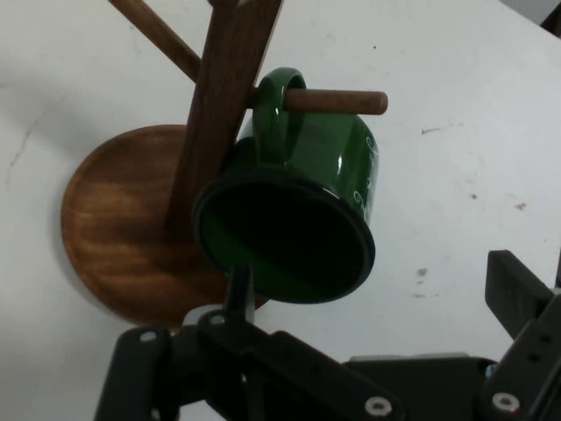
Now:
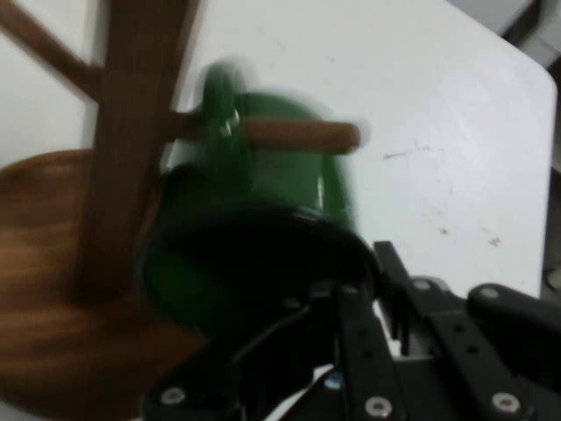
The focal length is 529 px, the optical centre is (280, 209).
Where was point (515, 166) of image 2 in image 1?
[546, 140]
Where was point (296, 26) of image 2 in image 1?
[343, 18]
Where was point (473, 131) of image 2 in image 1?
[506, 108]
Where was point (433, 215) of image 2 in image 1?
[464, 182]
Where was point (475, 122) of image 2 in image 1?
[508, 100]
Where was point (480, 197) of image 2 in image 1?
[510, 168]
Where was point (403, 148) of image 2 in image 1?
[438, 124]
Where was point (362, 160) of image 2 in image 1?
[400, 135]
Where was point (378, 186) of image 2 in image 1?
[413, 157]
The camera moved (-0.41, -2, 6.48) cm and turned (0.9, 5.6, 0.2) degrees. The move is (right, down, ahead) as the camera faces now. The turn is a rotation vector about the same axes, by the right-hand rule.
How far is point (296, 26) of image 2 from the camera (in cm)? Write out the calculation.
In image 1: (343, 18)
Lens distortion: small
With the camera's turn undone = (343, 18) rotated by (-0.9, -5.6, -0.2) degrees = (290, 28)
Parallax in x = 290 - 296 = -6 px, too small to triangulate
Estimated depth ≈ 44.7 cm
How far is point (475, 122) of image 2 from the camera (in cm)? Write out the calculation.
In image 1: (508, 100)
Lens distortion: small
With the camera's turn undone = (508, 100) rotated by (-0.9, -5.6, -0.2) degrees = (448, 112)
Parallax in x = 448 - 475 = -27 px
Pixels from centre = 448 - 280 = 168 px
Depth = (focal length · move right - pixels from centre · move ahead) / parallax = (529 · (-0.41) - 168 · 6.48) / (-27) = (-216.89 - 1088.64) / (-27) = -1305.53 / (-27) = 48.4 cm
